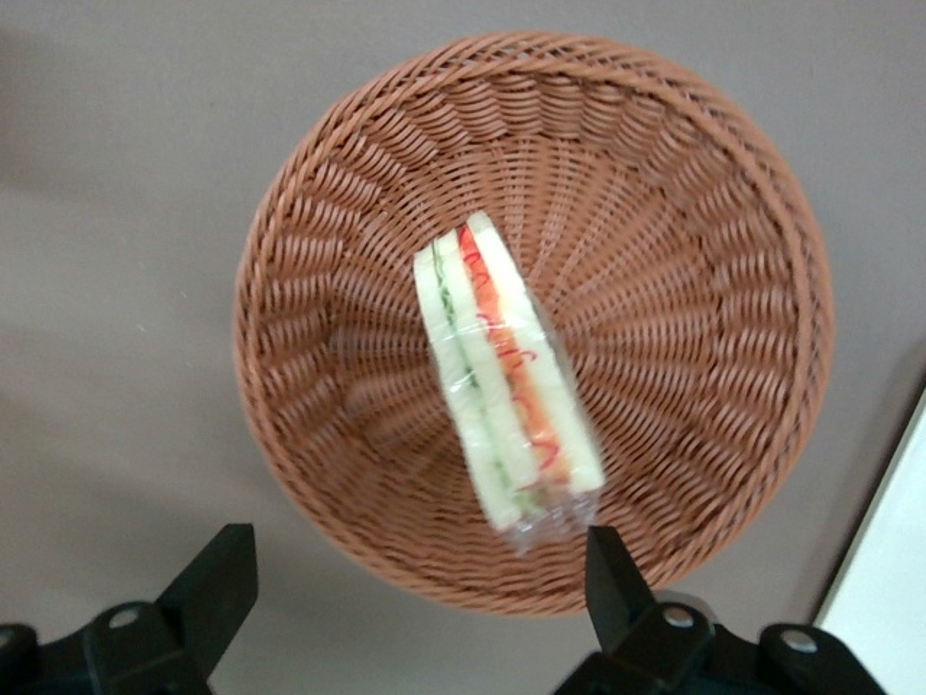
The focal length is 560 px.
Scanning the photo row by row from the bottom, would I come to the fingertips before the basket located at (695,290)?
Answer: Yes
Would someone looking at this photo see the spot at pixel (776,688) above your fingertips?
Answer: No
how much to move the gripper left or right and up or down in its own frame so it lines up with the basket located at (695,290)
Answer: 5.3 in to the right, 2.5 in up
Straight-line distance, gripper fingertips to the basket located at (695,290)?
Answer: Approx. 8.3 in
